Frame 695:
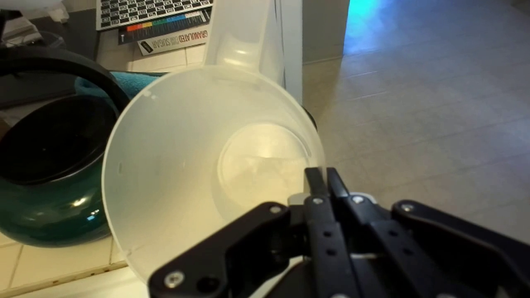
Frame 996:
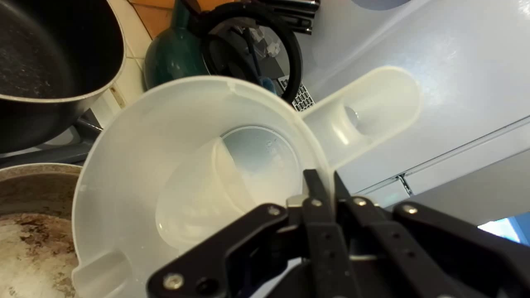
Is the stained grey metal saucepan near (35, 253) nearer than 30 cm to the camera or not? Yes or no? yes
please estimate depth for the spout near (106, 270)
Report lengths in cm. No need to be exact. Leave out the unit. 18
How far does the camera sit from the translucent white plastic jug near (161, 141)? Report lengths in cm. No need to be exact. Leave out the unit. 19
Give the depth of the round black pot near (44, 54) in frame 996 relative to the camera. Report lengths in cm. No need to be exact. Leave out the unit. 30
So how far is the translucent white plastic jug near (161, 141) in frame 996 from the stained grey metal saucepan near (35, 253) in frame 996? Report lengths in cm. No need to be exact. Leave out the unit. 13
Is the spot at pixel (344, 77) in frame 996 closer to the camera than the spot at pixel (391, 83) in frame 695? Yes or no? yes
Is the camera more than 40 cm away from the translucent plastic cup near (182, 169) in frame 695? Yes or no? no
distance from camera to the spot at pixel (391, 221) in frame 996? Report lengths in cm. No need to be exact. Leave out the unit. 11
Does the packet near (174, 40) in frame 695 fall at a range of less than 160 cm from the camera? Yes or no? yes
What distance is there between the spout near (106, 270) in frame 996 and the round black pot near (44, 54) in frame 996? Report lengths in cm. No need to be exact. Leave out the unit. 24
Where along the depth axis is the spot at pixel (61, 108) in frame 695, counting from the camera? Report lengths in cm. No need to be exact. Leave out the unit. 38
